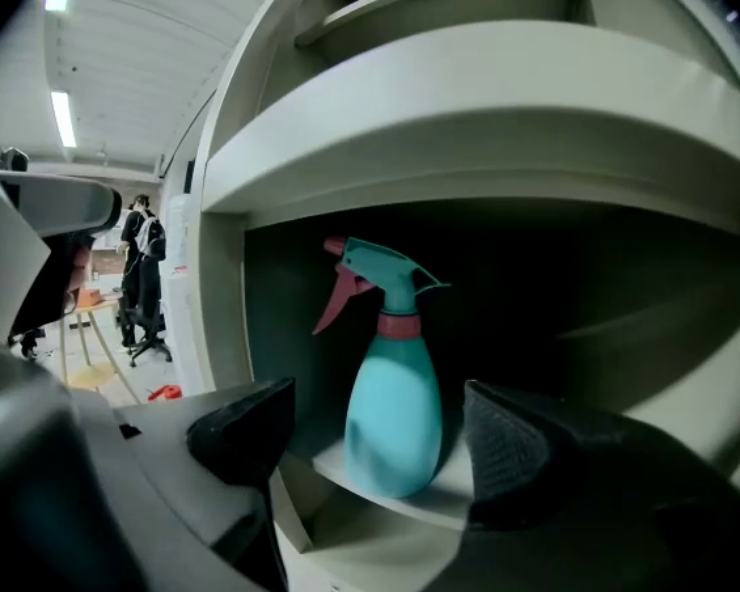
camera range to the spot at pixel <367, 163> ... 4.7 centimetres
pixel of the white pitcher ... not in view
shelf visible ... yes
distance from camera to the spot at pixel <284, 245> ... 12.9 centimetres
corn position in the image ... can't see any corn
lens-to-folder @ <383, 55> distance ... folder not visible
